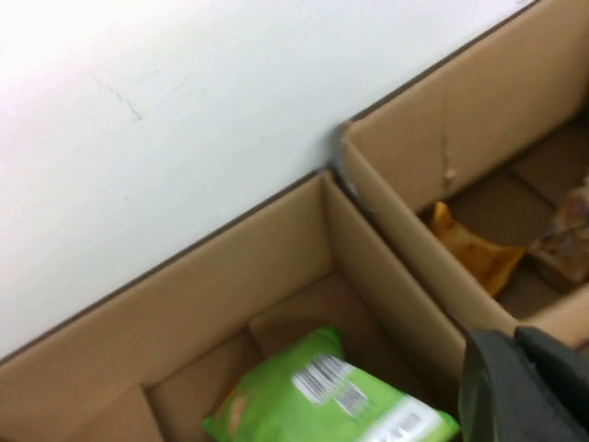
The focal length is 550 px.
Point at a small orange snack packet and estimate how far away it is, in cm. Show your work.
Position in the image: (490, 261)
Opposite edges: (431, 229), (511, 273)
Size in pixels = sqrt((511 - 431)^2 + (273 - 229)^2) = 91 px
True size: about 7.2 cm
Depth = focal length * true size / size in pixels = 550 * 7.2 / 91 = 43.5 cm
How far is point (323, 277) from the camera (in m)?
0.513
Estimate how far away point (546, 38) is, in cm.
41.8
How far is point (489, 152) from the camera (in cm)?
49.7
